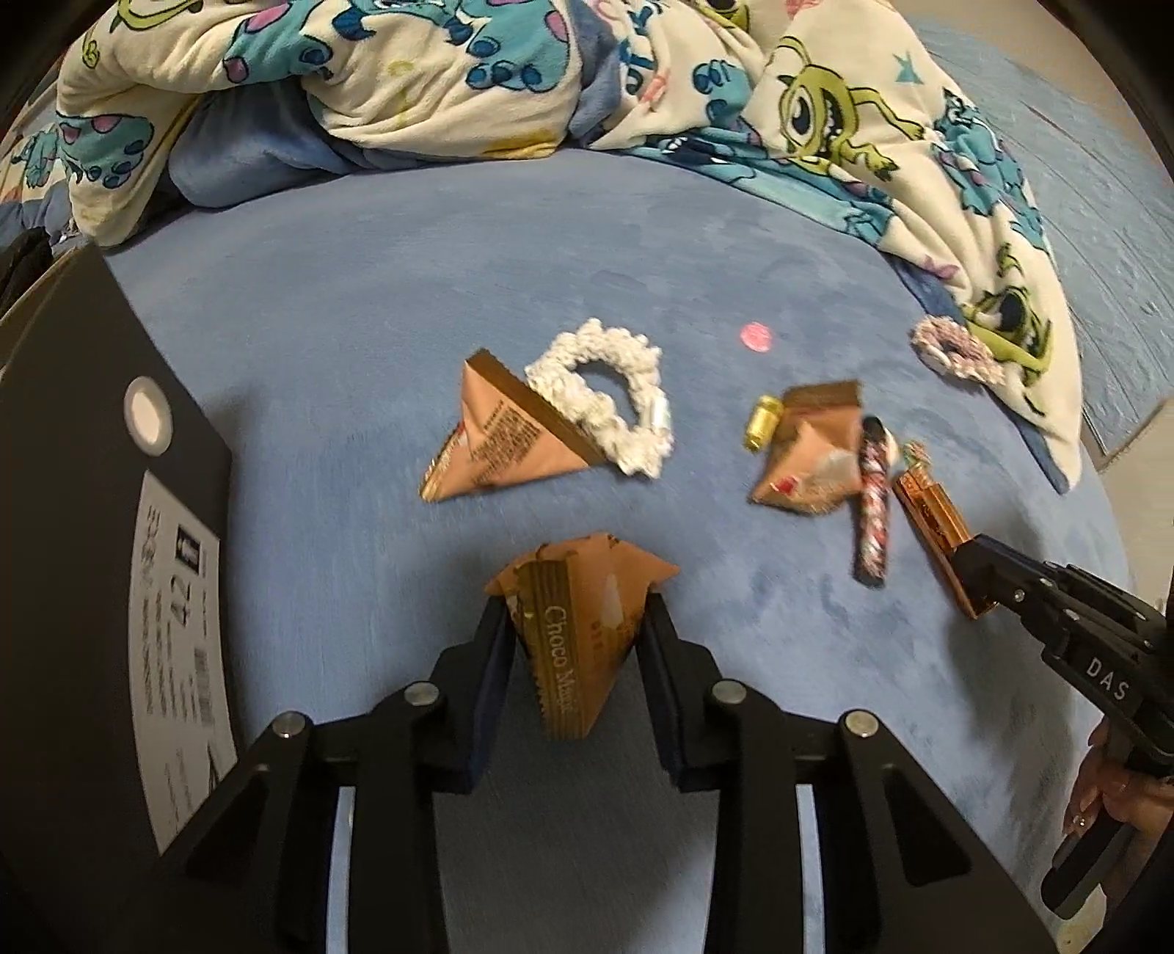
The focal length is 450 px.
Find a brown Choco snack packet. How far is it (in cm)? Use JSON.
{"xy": [577, 597], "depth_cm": 9.0}
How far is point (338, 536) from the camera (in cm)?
14.8
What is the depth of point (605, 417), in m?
0.15
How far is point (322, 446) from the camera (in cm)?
16.6
